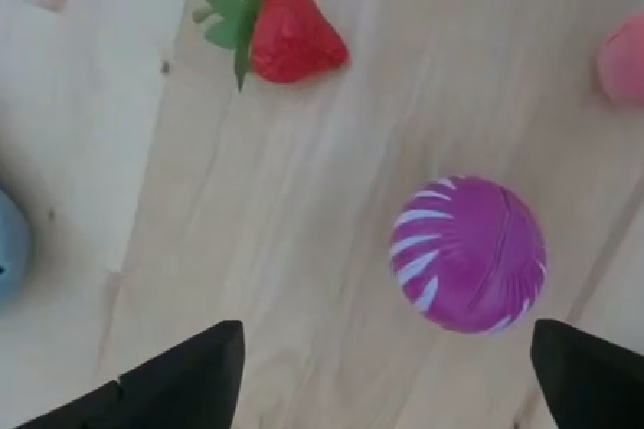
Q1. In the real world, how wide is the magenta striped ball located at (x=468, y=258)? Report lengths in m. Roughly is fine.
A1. Around 0.05 meters, I'd say.

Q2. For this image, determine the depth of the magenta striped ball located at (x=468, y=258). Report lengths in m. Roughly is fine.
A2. Roughly 0.14 meters from the viewpoint.

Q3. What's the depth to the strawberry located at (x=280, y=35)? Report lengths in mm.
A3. 154 millimeters from the camera.

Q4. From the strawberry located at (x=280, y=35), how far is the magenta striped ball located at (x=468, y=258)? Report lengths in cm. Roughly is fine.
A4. Around 10 centimeters.

